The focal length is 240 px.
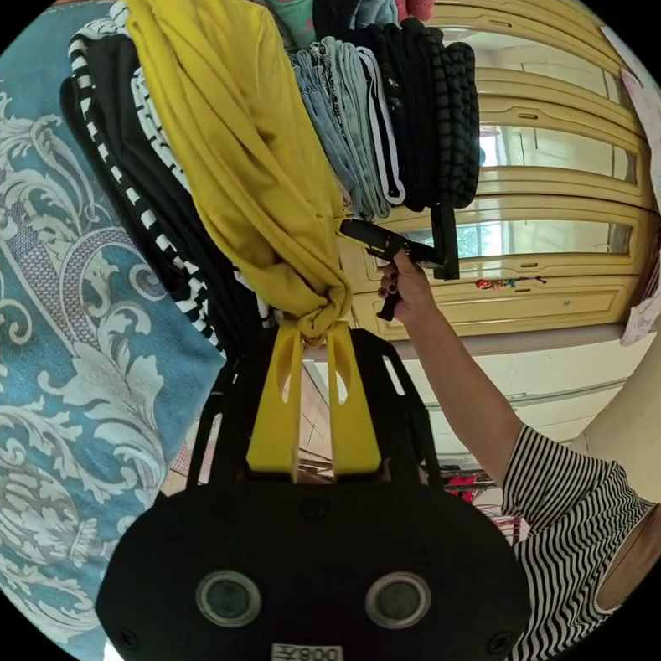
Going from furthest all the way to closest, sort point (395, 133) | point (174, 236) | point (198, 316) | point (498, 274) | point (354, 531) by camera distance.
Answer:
1. point (498, 274)
2. point (395, 133)
3. point (198, 316)
4. point (174, 236)
5. point (354, 531)

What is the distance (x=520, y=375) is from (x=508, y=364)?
0.205m

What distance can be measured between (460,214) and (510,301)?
0.694 meters

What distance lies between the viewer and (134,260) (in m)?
0.172

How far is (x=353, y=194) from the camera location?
60.7cm

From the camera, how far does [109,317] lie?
147 millimetres

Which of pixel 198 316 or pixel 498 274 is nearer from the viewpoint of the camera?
pixel 198 316

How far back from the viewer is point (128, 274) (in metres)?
0.167

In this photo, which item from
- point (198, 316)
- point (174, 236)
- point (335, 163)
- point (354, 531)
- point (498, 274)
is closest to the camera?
point (354, 531)

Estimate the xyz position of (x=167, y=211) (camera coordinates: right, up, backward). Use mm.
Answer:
(-152, 114, -172)

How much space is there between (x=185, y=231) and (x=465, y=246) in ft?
4.981

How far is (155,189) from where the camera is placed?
155 mm

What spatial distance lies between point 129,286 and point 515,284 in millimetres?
1780

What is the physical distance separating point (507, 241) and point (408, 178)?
106.8 cm

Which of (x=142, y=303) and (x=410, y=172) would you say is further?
(x=410, y=172)

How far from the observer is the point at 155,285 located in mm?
194

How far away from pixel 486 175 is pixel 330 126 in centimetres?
102.4

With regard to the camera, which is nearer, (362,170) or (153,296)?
(153,296)

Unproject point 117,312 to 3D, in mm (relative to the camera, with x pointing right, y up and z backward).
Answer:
(-189, 16, -155)

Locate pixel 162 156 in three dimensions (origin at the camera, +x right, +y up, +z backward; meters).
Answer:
(-0.146, 0.156, -0.138)

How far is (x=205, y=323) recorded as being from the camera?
9.74 inches

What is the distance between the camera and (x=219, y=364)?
11.01 inches

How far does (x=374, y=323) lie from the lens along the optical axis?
188.2cm
